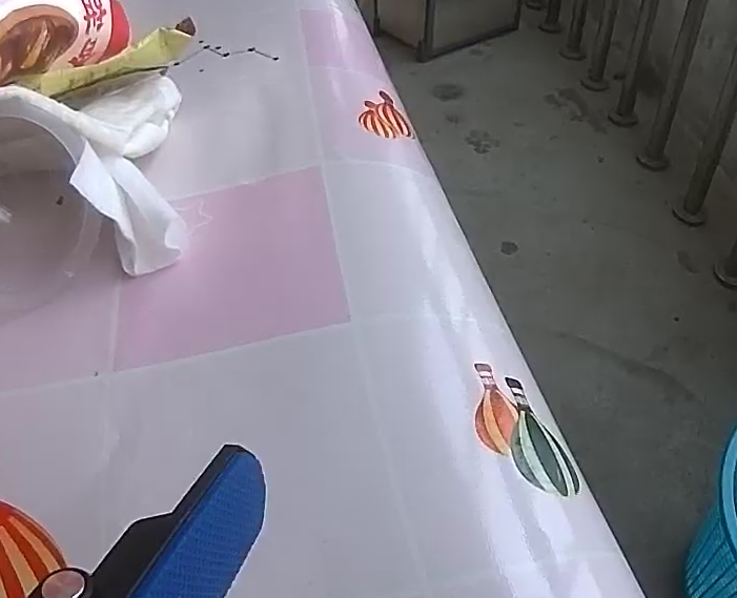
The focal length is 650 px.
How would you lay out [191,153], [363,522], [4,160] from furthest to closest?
[191,153]
[4,160]
[363,522]

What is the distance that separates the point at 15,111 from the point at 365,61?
241mm

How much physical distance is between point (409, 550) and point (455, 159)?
1.01 meters

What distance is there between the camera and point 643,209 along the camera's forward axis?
1.00 metres

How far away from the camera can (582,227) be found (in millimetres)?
978

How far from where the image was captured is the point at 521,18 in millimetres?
1541

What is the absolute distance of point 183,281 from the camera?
0.26 metres

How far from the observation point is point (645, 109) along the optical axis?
3.819 feet

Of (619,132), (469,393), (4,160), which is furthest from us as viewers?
(619,132)

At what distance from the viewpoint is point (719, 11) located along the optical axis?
854 mm

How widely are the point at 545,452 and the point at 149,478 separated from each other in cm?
13.1

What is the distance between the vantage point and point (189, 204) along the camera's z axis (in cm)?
29.3

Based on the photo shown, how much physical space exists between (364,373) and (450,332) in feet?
0.12

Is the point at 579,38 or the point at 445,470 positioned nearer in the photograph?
the point at 445,470

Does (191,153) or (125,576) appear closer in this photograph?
(125,576)

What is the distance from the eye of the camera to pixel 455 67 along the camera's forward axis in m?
1.36

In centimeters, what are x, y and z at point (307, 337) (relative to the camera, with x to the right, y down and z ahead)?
(-2.2, 1.4, 23.5)

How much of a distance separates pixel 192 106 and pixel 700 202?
0.87 meters

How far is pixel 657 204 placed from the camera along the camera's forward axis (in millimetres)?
1009

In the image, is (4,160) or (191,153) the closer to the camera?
(4,160)

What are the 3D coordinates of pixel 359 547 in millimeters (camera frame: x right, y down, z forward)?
(-5, 72, 180)

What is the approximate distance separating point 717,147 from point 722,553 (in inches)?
26.12

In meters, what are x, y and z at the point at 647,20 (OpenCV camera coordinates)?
(0.496, -0.521, 1.036)
